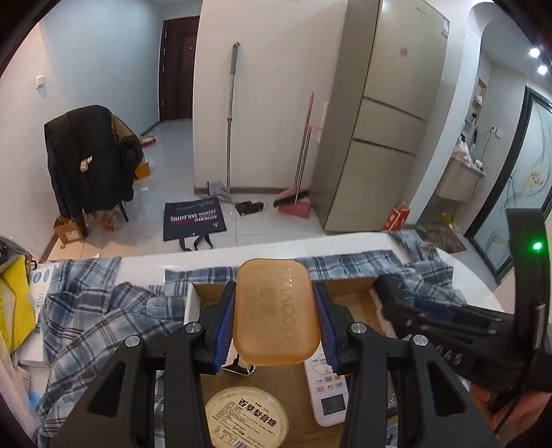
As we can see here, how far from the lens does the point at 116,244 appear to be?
1.150 metres

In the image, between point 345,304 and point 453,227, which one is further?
point 453,227

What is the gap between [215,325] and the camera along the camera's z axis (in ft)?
0.252

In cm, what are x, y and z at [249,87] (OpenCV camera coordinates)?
(-17.0, -95.9, 115.0)

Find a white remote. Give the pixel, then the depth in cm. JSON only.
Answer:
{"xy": [326, 389], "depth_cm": 16.6}

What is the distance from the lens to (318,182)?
5.126 ft

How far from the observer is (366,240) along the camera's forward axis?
1.243 feet

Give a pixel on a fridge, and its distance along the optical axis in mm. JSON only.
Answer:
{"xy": [386, 114], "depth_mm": 915}

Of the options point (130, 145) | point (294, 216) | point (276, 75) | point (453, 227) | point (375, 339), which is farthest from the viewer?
point (453, 227)

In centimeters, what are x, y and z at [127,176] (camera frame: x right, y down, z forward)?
(-89.7, -34.0, 102.6)

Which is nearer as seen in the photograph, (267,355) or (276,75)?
(267,355)

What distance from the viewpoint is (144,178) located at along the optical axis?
176.5 cm

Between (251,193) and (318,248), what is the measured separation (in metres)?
1.438

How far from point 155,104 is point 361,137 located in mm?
3727

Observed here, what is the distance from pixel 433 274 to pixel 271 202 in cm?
144.3

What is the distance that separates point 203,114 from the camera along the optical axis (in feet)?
4.017

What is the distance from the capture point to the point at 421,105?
85.9cm

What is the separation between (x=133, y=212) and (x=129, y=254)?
0.447 meters

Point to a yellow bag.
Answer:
(14, 303)

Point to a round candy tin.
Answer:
(247, 419)

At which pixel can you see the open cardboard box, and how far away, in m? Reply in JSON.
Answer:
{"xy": [352, 293], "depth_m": 0.264}

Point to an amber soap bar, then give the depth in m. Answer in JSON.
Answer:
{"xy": [276, 312], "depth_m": 0.097}

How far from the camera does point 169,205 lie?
148.9cm
